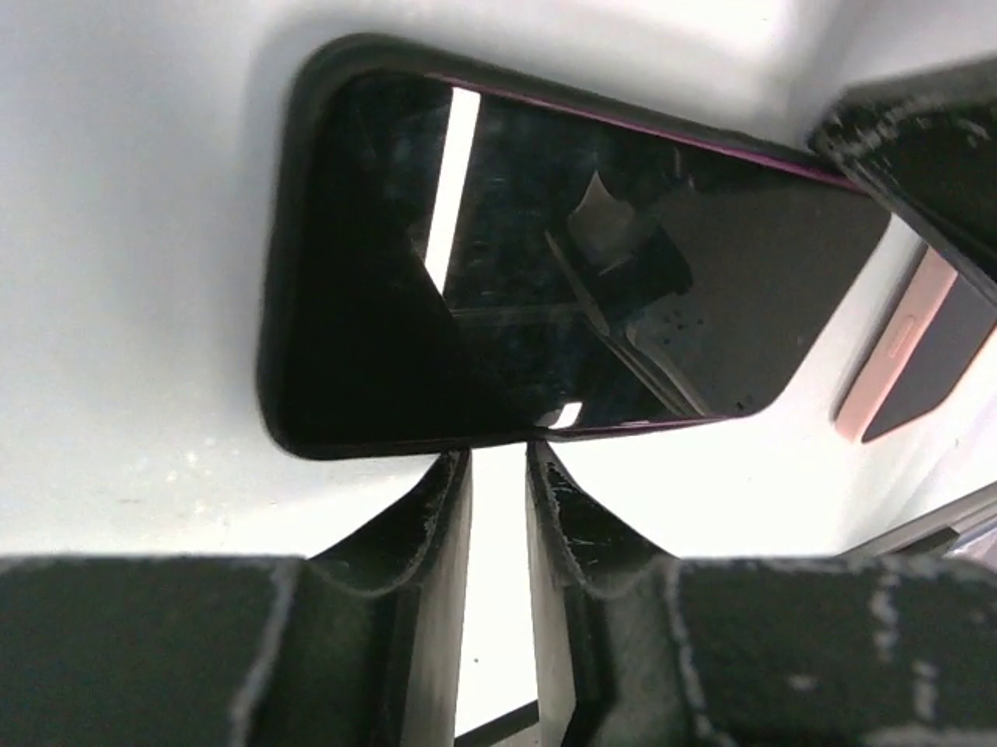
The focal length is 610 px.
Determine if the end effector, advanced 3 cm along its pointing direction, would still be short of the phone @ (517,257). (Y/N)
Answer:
N
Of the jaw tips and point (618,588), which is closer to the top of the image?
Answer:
the jaw tips
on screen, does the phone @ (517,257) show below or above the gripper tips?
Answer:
above
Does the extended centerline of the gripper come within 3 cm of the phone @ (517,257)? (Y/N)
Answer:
N
